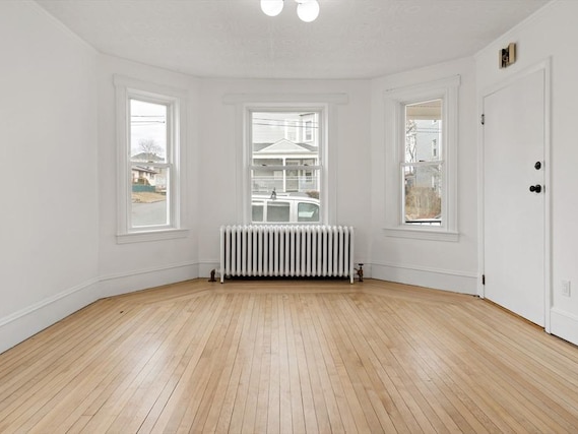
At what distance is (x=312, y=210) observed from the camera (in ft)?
17.7

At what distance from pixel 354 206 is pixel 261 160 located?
137 cm

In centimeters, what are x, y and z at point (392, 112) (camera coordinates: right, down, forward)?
(130, -131, 506)

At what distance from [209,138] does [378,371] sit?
3.70 metres

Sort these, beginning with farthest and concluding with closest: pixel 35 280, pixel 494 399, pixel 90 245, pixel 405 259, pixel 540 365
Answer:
1. pixel 405 259
2. pixel 90 245
3. pixel 35 280
4. pixel 540 365
5. pixel 494 399

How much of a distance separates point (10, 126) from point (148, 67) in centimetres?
214

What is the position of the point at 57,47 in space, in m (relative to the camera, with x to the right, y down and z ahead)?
(-2.01, -1.47, 3.45)

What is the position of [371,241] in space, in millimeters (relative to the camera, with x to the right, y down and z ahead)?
(1079, 321, 5288)

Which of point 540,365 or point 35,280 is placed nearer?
point 540,365

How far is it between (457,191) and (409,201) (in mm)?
651

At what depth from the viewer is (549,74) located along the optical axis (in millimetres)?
3205

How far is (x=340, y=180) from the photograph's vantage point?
207 inches

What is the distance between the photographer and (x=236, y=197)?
17.1 feet

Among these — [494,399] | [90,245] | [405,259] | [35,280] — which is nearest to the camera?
[494,399]

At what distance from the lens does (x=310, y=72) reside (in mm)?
4884

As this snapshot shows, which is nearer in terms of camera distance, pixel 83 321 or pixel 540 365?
pixel 540 365

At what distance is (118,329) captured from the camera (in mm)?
3241

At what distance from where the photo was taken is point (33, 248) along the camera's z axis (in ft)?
10.2

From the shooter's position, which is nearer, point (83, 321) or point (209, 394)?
point (209, 394)

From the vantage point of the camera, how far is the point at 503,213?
388cm

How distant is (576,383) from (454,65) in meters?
3.45

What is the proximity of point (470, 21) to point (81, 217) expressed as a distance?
13.1 ft

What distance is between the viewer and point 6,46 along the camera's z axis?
2.77 metres
